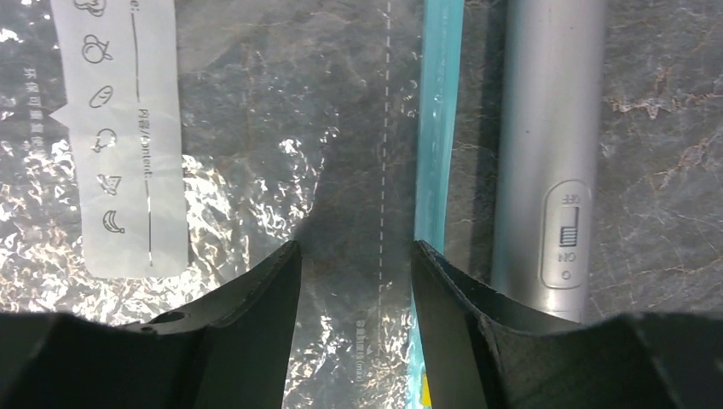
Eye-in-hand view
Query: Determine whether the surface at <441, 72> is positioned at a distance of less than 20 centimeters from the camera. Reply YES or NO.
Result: YES
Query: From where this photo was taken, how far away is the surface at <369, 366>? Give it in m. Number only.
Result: 0.167
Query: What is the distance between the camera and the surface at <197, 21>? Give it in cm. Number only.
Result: 13.4
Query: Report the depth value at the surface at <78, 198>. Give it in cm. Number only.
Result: 14.2
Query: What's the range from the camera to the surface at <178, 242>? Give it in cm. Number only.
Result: 14.8
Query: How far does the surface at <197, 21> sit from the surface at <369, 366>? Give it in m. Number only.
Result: 0.158
